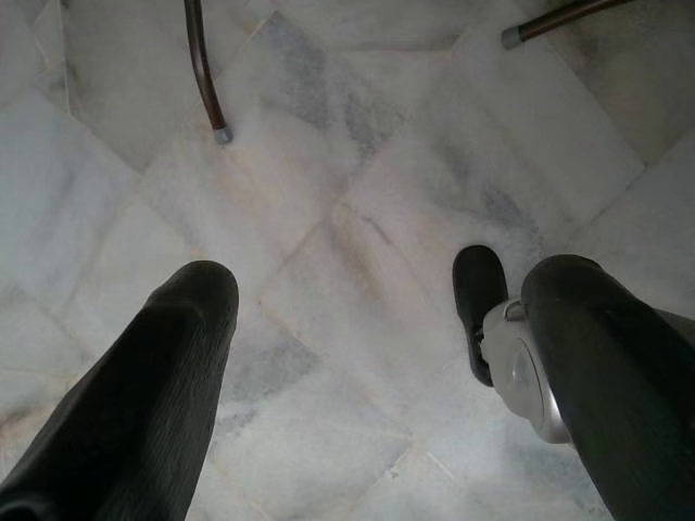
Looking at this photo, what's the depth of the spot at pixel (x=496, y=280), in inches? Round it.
~22 in
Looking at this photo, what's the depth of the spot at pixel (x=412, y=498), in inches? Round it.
~24 in
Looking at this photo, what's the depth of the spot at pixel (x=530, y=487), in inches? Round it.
~24 in
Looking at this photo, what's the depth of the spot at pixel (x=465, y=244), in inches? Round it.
~24 in
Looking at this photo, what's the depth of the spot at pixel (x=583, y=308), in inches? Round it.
~3 in
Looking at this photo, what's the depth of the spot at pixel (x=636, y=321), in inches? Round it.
~3 in
